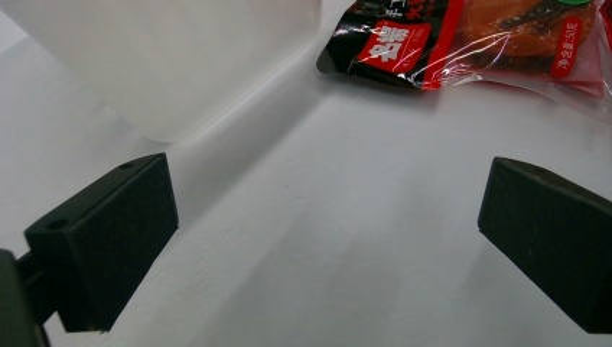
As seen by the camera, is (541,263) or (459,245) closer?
(541,263)

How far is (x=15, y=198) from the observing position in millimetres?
170

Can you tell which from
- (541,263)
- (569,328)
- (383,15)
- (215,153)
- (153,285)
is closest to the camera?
(541,263)

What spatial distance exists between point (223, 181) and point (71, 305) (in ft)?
0.328

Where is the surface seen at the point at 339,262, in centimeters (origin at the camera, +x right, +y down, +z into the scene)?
(1.4, 3.7, 13.1)

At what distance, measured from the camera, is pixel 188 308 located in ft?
0.424

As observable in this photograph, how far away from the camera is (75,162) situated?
17.7cm

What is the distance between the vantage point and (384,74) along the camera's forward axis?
167 mm

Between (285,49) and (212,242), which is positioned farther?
(285,49)

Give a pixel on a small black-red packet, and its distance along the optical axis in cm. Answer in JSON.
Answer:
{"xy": [396, 44], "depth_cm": 17.6}

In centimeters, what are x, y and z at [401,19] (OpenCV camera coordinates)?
(5.7, -9.2, 18.6)

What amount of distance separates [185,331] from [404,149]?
12.6 cm

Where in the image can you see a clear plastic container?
[165,65]

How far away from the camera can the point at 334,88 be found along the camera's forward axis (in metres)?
0.179

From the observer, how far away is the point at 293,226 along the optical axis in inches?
5.56

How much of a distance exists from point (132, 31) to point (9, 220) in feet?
0.420

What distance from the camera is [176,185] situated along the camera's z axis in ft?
0.526

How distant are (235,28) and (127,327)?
140 millimetres

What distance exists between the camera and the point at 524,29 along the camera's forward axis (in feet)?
0.516
